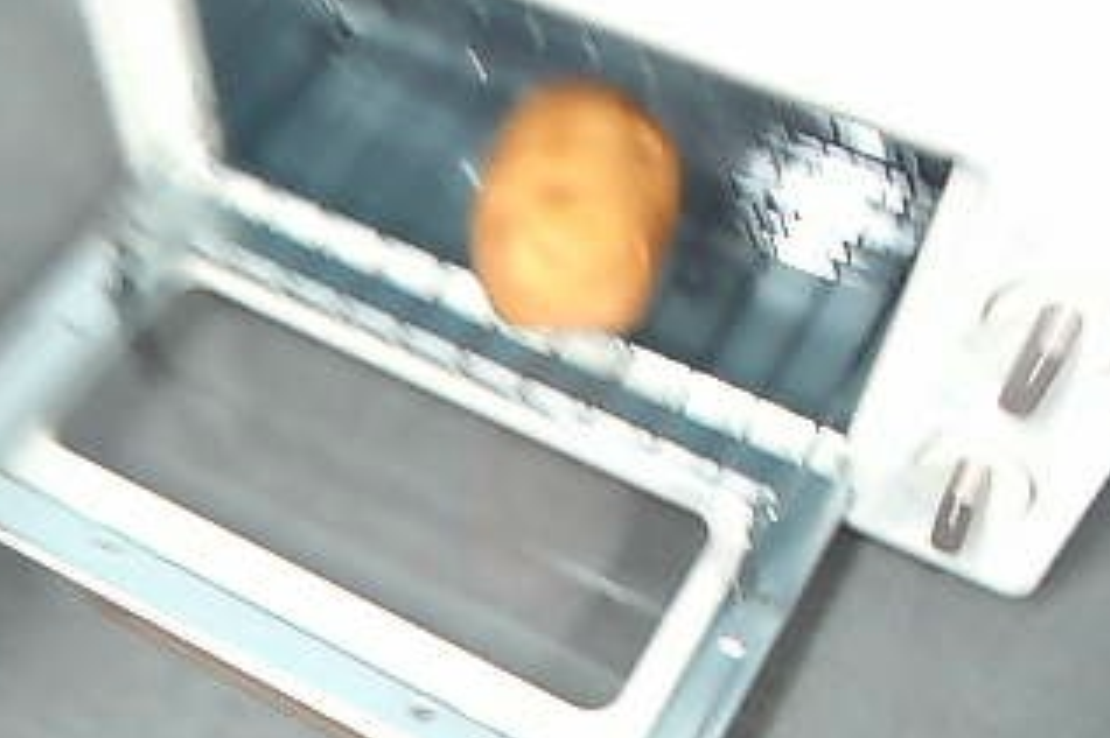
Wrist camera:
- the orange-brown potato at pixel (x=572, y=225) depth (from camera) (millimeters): 474
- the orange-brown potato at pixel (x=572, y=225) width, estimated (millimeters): 59
